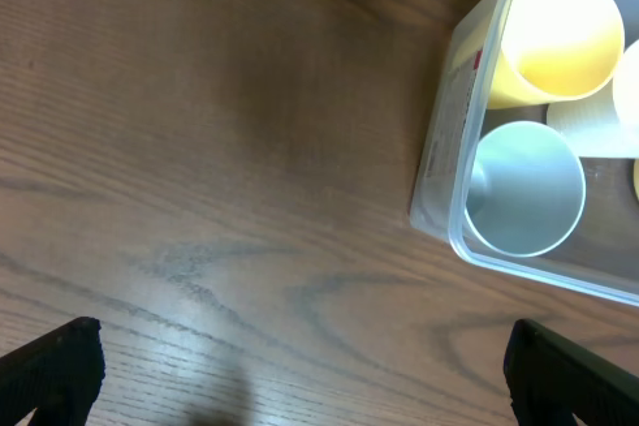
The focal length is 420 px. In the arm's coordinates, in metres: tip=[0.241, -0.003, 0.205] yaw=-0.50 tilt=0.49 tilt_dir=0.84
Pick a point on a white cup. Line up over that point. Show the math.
White cup: at (525, 203)
Where the gripper would land: (261, 243)
Offset right in the picture ≈ 0.171 m
Offset up in the picture ≈ 0.031 m
Picture right, in the arm's axes = (cos(yaw), sin(yaw)) = (cos(-0.50), sin(-0.50)) = (0.878, -0.479)
Picture up, in the arm's axes = (-sin(yaw), cos(yaw)) = (0.479, 0.878)
Move = offset right * picture right + offset up * picture up = 0.171 * (0.878, -0.479) + 0.031 * (0.479, 0.878) = (0.165, -0.055) m
Goal = tip + move = (0.241, -0.003) + (0.165, -0.055) = (0.406, -0.058) m
Length of the move = sqrt(0.165^2 + (-0.055)^2) = 0.174 m
Lined up before the move (within 0.02 m)? 0.174 >= 0.02, so no
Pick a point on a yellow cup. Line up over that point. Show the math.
Yellow cup: at (562, 42)
Where the gripper would land: (261, 243)
Offset right in the picture ≈ 0.187 m
Offset up in the picture ≈ 0.133 m
Picture right, in the arm's axes = (cos(yaw), sin(yaw)) = (cos(-0.50), sin(-0.50)) = (0.878, -0.479)
Picture up, in the arm's axes = (-sin(yaw), cos(yaw)) = (0.479, 0.878)
Move = offset right * picture right + offset up * picture up = 0.187 * (0.878, -0.479) + 0.133 * (0.479, 0.878) = (0.228, 0.027) m
Goal = tip + move = (0.241, -0.003) + (0.228, 0.027) = (0.469, 0.024) m
Length of the move = sqrt(0.228^2 + 0.027^2) = 0.230 m
Lined up before the move (within 0.02 m)? 0.230 >= 0.02, so no
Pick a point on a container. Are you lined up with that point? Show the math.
Container: at (624, 262)
Where the gripper would land: (261, 243)
Offset right in the picture ≈ 0.292 m
Offset up in the picture ≈ -0.016 m
Picture right, in the arm's axes = (cos(yaw), sin(yaw)) = (cos(-0.50), sin(-0.50)) = (0.878, -0.479)
Picture up, in the arm's axes = (-sin(yaw), cos(yaw)) = (0.479, 0.878)
Move = offset right * picture right + offset up * picture up = 0.292 * (0.878, -0.479) + (-0.016) * (0.479, 0.878) = (0.249, -0.154) m
Goal = tip + move = (0.241, -0.003) + (0.249, -0.154) = (0.490, -0.157) m
Length of the move = sqrt(0.249^2 + (-0.154)^2) = 0.293 m
Lined up (within 0.02 m)? 0.293 >= 0.02, so no
